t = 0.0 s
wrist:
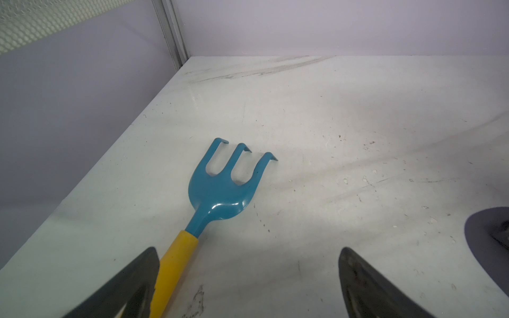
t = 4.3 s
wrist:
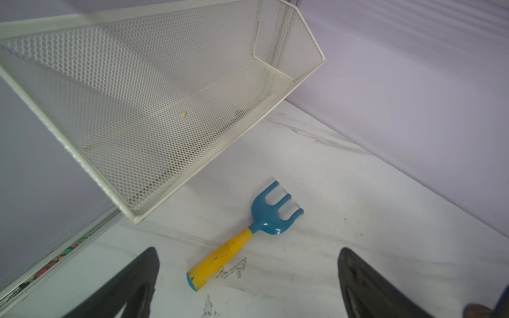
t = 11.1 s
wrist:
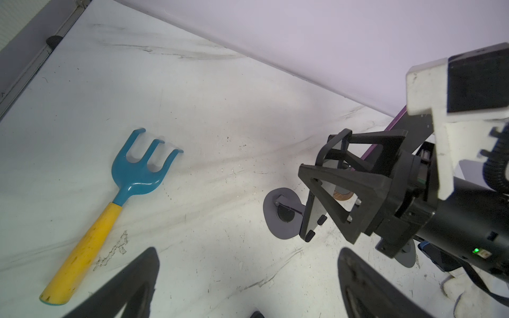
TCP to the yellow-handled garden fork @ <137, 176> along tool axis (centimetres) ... 14.6
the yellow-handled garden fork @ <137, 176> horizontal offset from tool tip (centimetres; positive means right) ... -15.5
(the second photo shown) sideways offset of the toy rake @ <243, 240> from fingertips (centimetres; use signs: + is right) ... -1.0
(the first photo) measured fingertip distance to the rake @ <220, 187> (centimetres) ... 7.8
